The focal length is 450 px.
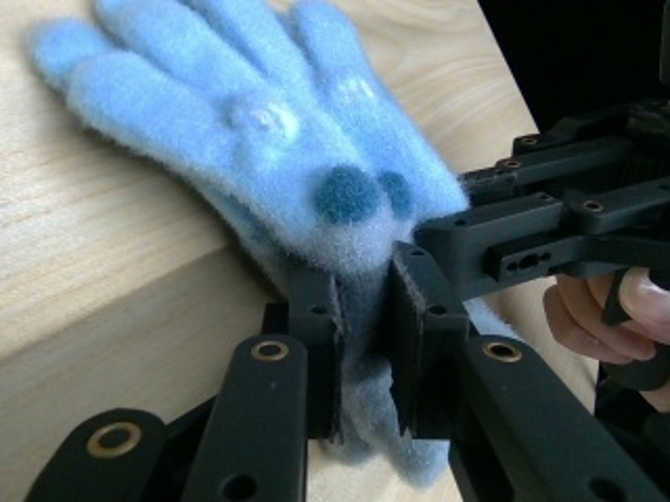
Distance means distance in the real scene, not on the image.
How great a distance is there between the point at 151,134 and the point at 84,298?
0.106ft

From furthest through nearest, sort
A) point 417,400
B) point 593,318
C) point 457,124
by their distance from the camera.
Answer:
point 457,124, point 593,318, point 417,400

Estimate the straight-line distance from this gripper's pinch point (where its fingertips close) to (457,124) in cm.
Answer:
17.5

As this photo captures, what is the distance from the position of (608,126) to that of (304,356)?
6.12 inches

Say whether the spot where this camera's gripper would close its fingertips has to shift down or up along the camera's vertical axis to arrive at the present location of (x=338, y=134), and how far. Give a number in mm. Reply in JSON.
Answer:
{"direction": "up", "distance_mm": 31}

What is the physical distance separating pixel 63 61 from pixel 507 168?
0.122m

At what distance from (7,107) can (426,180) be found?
0.279ft

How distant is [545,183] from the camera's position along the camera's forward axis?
149mm

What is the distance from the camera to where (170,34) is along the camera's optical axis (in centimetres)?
8.9

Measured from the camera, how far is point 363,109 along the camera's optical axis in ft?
0.336

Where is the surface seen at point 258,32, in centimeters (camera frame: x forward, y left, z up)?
(10.1, 1.7, 5.0)

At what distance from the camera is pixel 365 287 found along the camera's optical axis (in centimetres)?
9.2

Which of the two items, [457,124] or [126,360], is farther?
[457,124]

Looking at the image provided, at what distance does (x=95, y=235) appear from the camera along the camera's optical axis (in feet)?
0.282

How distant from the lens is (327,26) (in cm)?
11.2

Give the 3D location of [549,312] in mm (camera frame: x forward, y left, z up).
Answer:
(195, -91, -26)

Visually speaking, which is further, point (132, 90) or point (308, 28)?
point (308, 28)

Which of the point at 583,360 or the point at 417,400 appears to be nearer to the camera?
the point at 417,400

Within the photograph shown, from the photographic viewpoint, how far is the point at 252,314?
0.334 feet

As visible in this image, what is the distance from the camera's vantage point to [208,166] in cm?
8.5

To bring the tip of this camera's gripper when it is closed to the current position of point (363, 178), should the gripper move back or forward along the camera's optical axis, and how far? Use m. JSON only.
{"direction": "back", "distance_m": 0.021}

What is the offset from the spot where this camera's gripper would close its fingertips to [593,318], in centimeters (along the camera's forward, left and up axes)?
(6.2, -9.2, -1.9)

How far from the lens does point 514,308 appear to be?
0.237 meters

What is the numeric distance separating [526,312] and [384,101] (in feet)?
0.594

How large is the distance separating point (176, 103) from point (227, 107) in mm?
10

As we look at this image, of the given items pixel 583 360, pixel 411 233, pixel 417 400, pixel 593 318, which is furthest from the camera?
pixel 583 360

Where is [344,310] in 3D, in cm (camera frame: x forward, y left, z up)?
(9.1, -0.2, -1.2)
